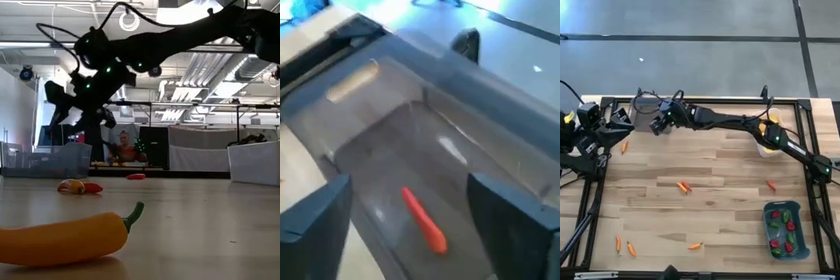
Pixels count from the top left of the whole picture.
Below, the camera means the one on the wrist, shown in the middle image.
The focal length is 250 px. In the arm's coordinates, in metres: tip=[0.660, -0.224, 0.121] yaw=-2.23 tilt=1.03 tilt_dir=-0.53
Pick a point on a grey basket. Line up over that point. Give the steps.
Grey basket: at (378, 156)
Spot straight below the gripper: (434, 250)
Gap right in the image ≈ -0.048 m
Gap up in the image ≈ 0.094 m
Image right, in the arm's axes = (cos(yaw), sin(yaw)) = (cos(-2.23), sin(-2.23)) = (-0.612, -0.790)
Image up, in the arm's axes = (-sin(yaw), cos(yaw)) = (0.790, -0.612)
Move = gap right · image right + gap up · image up = -0.048 · (-0.612, -0.790) + 0.094 · (0.790, -0.612) = (0.104, -0.020) m
Target = tip + move = (0.660, -0.224) + (0.104, -0.020) = (0.764, -0.244) m
Distance to move = √(0.104² + (-0.020)²) = 0.106 m
Lined up before moving (within 0.02 m)? 0.106 ≥ 0.02, so no
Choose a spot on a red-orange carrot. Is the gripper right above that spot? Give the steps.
Red-orange carrot: at (422, 222)
Spot straight below the gripper: (434, 250)
Gap right in the image ≈ -0.007 m
Gap up in the image ≈ 0.022 m
Image right, in the arm's axes = (cos(yaw), sin(yaw)) = (cos(-2.23), sin(-2.23)) = (-0.612, -0.790)
Image up, in the arm's axes = (-sin(yaw), cos(yaw)) = (0.790, -0.612)
Move = gap right · image right + gap up · image up = -0.007 · (-0.612, -0.790) + 0.022 · (0.790, -0.612) = (0.022, -0.008) m
Target = tip + move = (0.660, -0.224) + (0.022, -0.008) = (0.682, -0.232) m
Distance to move = √(0.022² + (-0.008)²) = 0.023 m
Lined up (within 0.02 m)? 0.023 ≥ 0.02, so no
